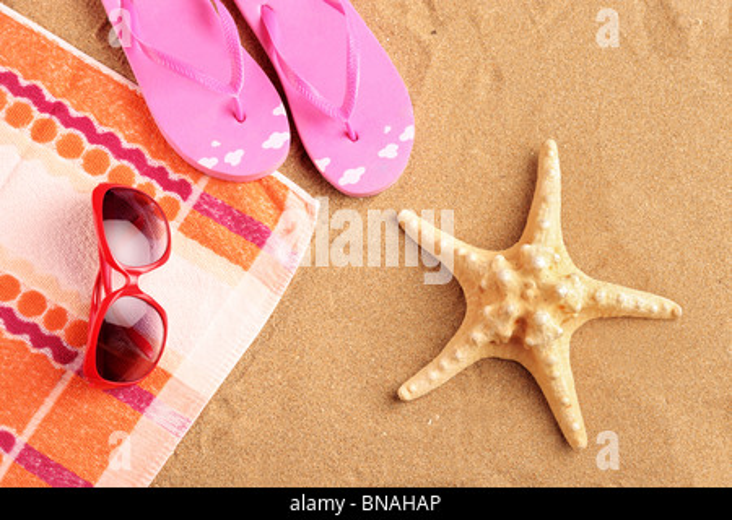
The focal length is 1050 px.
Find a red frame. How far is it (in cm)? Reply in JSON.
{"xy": [126, 290], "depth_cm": 72.8}
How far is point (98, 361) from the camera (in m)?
0.725
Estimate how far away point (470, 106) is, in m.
0.818
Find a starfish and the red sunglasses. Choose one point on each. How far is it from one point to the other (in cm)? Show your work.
Starfish: at (526, 303), depth ≈ 75.6 cm
Red sunglasses: at (127, 304), depth ≈ 73.2 cm
Difference across the image ≈ 28.2 cm
Depth difference = 75.6 − 73.2 = 2.4 cm
Straight-line distance = √(difference across the image² + depth difference²) = √(28.2² + 2.4²) = 28.3 cm
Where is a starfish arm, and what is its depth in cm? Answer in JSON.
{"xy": [558, 387], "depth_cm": 76.8}
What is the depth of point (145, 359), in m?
0.744
